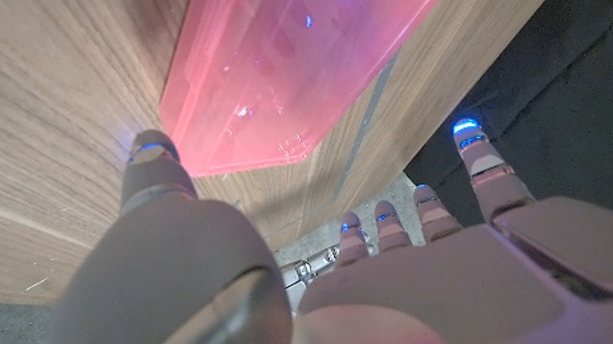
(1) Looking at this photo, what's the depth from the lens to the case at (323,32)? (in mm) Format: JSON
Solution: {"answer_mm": 228}
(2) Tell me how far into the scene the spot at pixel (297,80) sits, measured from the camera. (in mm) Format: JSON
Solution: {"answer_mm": 260}
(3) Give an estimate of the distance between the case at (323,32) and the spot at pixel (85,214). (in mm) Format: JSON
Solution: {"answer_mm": 257}
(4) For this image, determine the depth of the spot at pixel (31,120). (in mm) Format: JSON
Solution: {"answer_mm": 177}
